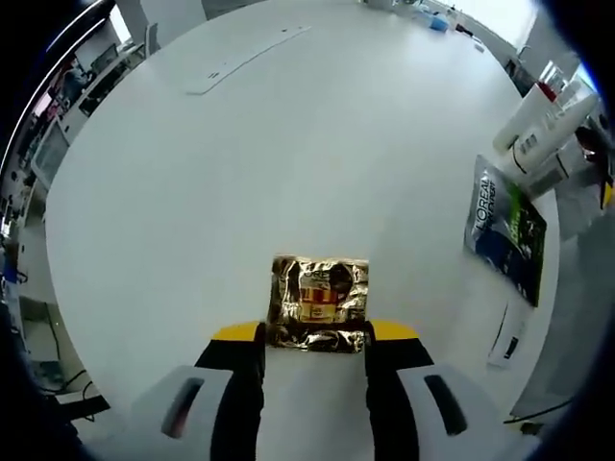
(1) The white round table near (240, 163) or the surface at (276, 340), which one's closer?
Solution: surface at (276, 340)
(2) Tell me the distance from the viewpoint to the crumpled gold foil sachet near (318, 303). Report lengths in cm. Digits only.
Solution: 12.5
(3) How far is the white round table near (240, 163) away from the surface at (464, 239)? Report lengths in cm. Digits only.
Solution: 19.9
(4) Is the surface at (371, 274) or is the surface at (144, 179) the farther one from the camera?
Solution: surface at (144, 179)
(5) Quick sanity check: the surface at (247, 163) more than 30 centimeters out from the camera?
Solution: nope
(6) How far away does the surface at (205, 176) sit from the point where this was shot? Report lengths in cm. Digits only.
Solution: 15.5
